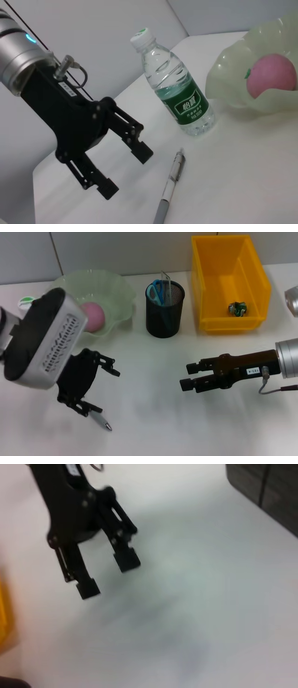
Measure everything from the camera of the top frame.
The breadth of the upright bottle near (179, 93) is about 5.8 cm.
The distance between the lens and the upright bottle near (179, 93) is 40.4 cm.
The true length of the upright bottle near (179, 93), not its pixel size, is 17.9 cm.
